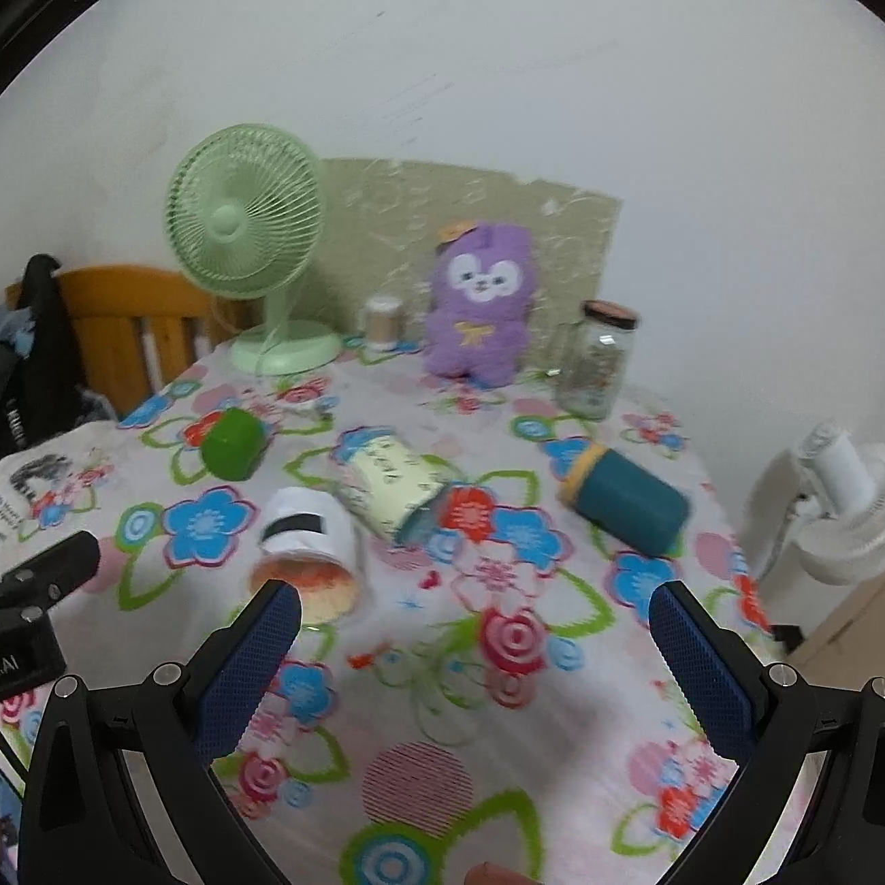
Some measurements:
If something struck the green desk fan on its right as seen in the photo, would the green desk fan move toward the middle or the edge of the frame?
the edge

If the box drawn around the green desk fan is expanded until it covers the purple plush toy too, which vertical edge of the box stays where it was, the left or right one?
left

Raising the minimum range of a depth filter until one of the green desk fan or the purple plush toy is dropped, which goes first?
the green desk fan

